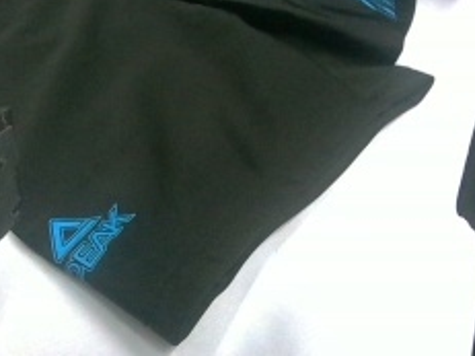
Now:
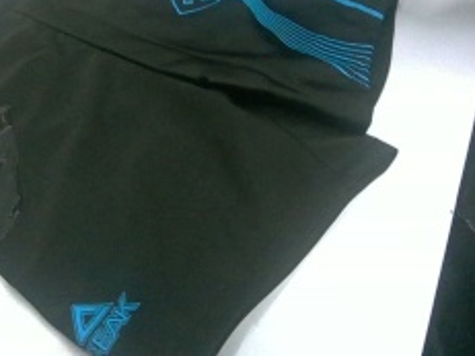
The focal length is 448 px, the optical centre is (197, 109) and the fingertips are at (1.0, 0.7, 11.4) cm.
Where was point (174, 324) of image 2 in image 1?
[178, 241]
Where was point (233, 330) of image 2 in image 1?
[252, 252]
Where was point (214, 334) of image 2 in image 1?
[230, 253]
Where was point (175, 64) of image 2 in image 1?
out of view
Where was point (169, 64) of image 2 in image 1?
out of view
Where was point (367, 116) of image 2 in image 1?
[396, 43]
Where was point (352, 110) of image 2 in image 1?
[380, 35]
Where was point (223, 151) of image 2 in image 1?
[235, 72]
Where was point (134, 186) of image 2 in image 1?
[132, 101]
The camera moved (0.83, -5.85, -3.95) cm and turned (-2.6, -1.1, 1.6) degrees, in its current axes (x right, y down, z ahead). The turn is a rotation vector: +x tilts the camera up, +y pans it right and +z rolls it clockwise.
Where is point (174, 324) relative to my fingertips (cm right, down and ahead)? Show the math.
In image 1: (178, 241)
Lens distortion: small
With the camera's turn undone = (178, 241) rotated by (2.6, 1.1, -1.6) degrees = (190, 219)
Parallax in y = 219 - 324 = -105 px
Pixels from centre = 219 - 109 = 110 px
Depth = (focal length * move down - pixels from centre * move ahead) / parallax = (448 * (-5.85) - 110 * (-3.95)) / (-105) = (-2620.8 - (-434.5)) / (-105) = -2186.3 / (-105) = 20.8 cm
Right of the camera = (x - centre x) * depth / focal length = (174 - 197) * 20.8 / 448 = -1.1 cm
Down from the camera = (y - centre y) * depth / focal length = (324 - 109) * 20.8 / 448 = 10.0 cm
Offset = (right, down, depth) - fingertips = (-1.1, 10.0, 20.8) - (1.0, 0.7, 11.4) = (-2.1, 9.3, 9.4) cm
Would the fingertips close on that exact spot? no
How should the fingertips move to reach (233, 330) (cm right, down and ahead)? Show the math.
In image 1: (252, 252)
Lens distortion: small
With the camera's turn undone = (252, 252) rotated by (2.6, 1.1, -1.6) degrees = (264, 229)
Parallax in y = 229 - 330 = -101 px
Pixels from centre = 229 - 109 = 120 px
Depth = (focal length * move down - pixels from centre * move ahead) / parallax = (448 * (-5.85) - 120 * (-3.95)) / (-101) = (-2620.8 - (-474)) / (-101) = -2146.8 / (-101) = 21.3 cm
Right of the camera = (x - centre x) * depth / focal length = (233 - 197) * 21.3 / 448 = 1.7 cm
Down from the camera = (y - centre y) * depth / focal length = (330 - 109) * 21.3 / 448 = 10.5 cm
Offset = (right, down, depth) - fingertips = (1.7, 10.5, 21.3) - (1.0, 0.7, 11.4) = (0.7, 9.8, 9.9) cm
Would the fingertips close on that exact spot? no
